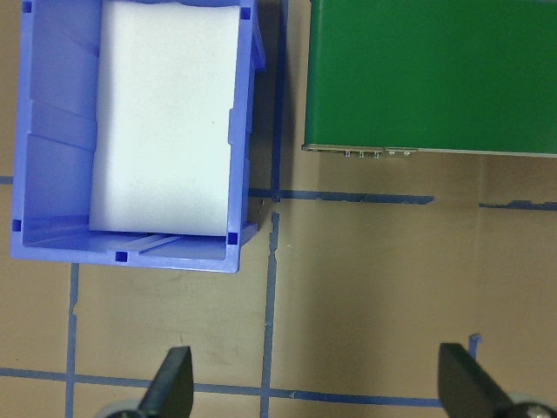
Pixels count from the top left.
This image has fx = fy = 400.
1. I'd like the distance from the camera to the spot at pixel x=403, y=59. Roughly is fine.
398 mm.
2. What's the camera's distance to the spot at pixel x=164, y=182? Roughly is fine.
445 mm.
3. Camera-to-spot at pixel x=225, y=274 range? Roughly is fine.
484 mm.
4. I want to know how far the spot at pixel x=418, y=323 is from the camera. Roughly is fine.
472 mm.
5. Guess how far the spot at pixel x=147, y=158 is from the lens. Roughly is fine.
445 mm.
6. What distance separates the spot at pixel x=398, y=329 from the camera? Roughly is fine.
474 mm.
